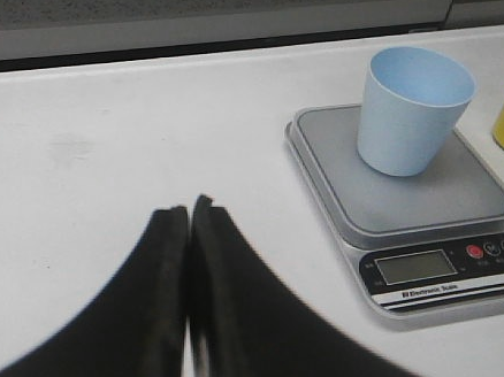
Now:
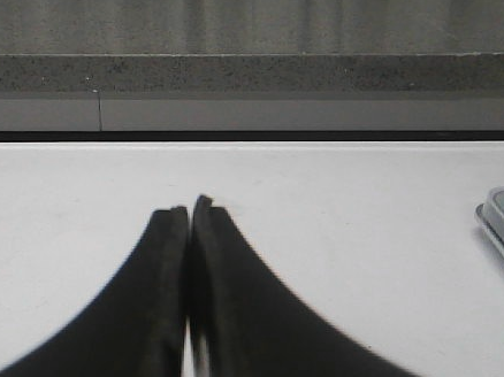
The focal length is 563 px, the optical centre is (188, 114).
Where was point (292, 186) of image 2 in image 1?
[136, 113]
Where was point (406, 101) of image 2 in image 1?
[238, 15]
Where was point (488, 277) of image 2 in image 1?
[290, 188]
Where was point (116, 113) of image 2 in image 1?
out of view
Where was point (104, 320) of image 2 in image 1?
on the gripper
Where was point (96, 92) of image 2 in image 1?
out of view
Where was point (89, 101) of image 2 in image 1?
out of view
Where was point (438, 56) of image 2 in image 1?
out of view
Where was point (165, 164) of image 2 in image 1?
[13, 100]
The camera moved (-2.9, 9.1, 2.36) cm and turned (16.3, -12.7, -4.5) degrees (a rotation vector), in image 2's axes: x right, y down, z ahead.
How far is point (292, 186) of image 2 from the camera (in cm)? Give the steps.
Same point in image 1: (136, 113)
Lens distortion: small
With the camera's turn undone = (136, 113) rotated by (-16.3, 12.7, 4.5) degrees = (256, 279)
Disparity in y = 279 − 186 = 93 px
Pixels from centre = 279 − 114 = 165 px
Depth = (focal length × move down − pixels from centre × move ahead) / disparity = (563 × 9.1 − 165 × 2.36) / 93 = (5123.3 − 389.4) / 93 = 4733.9 / 93 = 50.9 cm
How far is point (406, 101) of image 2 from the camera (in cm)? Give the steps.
Same point in image 1: (238, 15)
Lens distortion: small
With the camera's turn undone = (238, 15) rotated by (-16.3, 12.7, 4.5) degrees = (370, 186)
Disparity in y = 186 − 101 = 85 px
Pixels from centre = 186 − 114 = 72 px
Depth = (focal length × move down − pixels from centre × move ahead) / disparity = (563 × 9.1 − 72 × 2.36) / 85 = (5123.3 − 169.92) / 85 = 4953.38 / 85 = 58.3 cm
